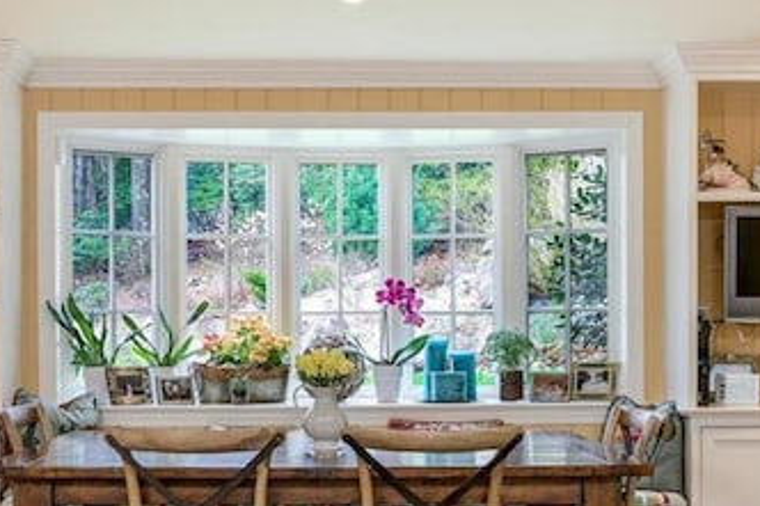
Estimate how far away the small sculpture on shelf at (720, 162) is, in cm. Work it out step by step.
Edge pixels: (707, 134), (707, 189)
True size ≈ 23.7 cm
Apparent size = 189 - 134 = 55 px
Focal length ≈ 1090 px
Depth = focal length * true size / apparent size = 1090 * 23.7 / 55 = 469.7 cm
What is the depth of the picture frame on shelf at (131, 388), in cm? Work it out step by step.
Edge pixels: (106, 386), (150, 386)
True size ≈ 19.8 cm
Apparent size = 150 - 106 = 44 px
Depth = focal length * true size / apparent size = 1090 * 19.8 / 44 = 490.5 cm
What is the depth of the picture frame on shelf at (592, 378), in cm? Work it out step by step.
Edge pixels: (573, 380), (617, 380)
True size ≈ 20.3 cm
Apparent size = 617 - 573 = 44 px
Depth = focal length * true size / apparent size = 1090 * 20.3 / 44 = 502.9 cm
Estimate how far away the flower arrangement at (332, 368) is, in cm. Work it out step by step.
Edge pixels: (294, 366), (361, 369)
True size ≈ 21.6 cm
Apparent size = sqrt((361 - 294)^2 + (369 - 366)^2) = 67 px
Depth = focal length * true size / apparent size = 1090 * 21.6 / 67 = 351.4 cm
